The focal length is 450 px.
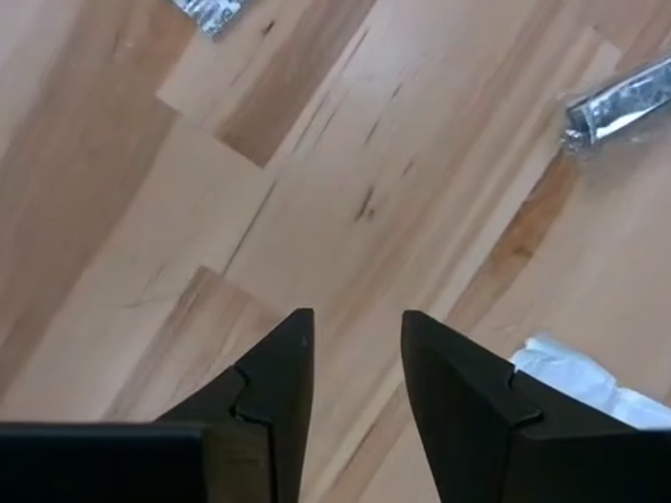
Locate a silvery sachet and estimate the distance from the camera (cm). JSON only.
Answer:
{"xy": [657, 85], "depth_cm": 17.8}

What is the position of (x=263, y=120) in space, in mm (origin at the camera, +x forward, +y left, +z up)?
(155, 25, 45)

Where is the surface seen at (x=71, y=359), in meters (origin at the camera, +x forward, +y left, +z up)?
(0.153, 0.093, -0.038)

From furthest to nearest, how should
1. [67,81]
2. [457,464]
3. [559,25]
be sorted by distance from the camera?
[559,25] > [67,81] > [457,464]

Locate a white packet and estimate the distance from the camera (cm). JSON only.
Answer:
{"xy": [593, 387], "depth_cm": 18.6}

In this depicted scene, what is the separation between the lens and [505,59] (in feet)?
0.550

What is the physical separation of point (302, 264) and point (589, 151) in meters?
0.118

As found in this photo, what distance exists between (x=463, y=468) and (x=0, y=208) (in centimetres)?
15.7

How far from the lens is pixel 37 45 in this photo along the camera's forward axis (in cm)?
14.0

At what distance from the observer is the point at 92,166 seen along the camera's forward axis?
0.147 meters

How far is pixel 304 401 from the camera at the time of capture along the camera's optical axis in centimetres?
9.1

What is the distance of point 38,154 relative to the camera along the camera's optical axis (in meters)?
0.144

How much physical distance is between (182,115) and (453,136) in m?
0.096

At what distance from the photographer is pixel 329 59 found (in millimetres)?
157

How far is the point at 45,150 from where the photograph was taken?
14.4 centimetres

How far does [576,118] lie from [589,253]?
5.3 cm

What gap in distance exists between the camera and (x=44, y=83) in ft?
0.465

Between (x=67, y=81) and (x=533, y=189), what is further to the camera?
(x=533, y=189)

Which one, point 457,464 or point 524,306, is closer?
point 457,464
